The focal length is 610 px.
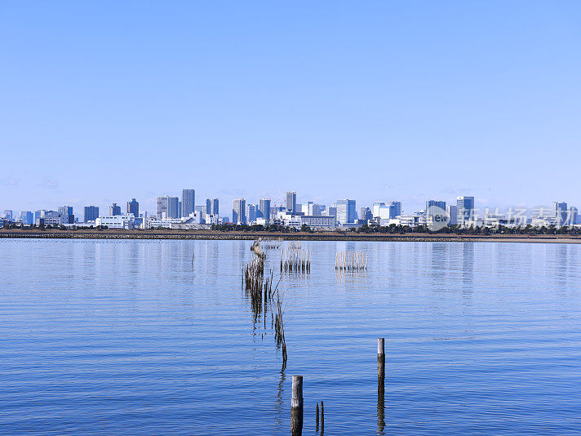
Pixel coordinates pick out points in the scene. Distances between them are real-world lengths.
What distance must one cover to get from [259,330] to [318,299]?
1226 cm

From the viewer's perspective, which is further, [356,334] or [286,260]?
[286,260]

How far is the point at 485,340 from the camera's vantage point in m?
27.1

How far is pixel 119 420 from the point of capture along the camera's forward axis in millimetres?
15735

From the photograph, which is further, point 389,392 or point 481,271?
point 481,271

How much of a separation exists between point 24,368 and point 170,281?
107ft

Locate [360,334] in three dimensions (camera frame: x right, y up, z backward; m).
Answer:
(3.16, -5.27, -27.79)

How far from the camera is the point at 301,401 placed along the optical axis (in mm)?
13520

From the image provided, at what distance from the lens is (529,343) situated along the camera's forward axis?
26.6 metres

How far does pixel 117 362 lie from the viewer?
21778 millimetres

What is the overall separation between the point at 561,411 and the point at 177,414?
10621mm

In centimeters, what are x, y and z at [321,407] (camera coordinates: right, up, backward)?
(75, -454, -1465)

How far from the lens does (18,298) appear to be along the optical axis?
38.8 metres

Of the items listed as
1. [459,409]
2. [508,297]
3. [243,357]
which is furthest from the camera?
[508,297]

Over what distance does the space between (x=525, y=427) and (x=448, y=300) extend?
26.3m

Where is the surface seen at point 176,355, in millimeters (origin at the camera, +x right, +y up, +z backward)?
(-4286, -5180, -22980)

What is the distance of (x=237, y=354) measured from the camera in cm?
2356

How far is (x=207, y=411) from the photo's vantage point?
54.2 feet

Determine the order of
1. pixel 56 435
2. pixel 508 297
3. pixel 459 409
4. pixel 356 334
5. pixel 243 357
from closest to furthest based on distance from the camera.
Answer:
1. pixel 56 435
2. pixel 459 409
3. pixel 243 357
4. pixel 356 334
5. pixel 508 297

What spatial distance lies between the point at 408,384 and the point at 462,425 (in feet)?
12.2

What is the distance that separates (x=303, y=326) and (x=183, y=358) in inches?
351

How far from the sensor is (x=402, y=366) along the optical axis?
2205 centimetres

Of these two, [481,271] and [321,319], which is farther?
[481,271]
